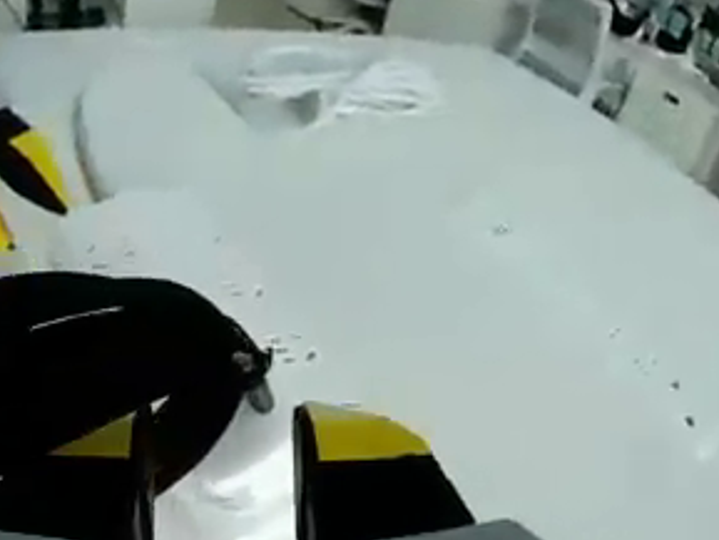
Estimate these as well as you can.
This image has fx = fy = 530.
z offset the surface at [446, 28] from the surface at [65, 153]: 222.4 centimeters
range to the surface at [585, 372]: 33.3 centimeters
distance camera to the surface at [461, 103]: 66.5 centimeters
the surface at [429, 212] depth from viewpoint: 42.5 centimeters
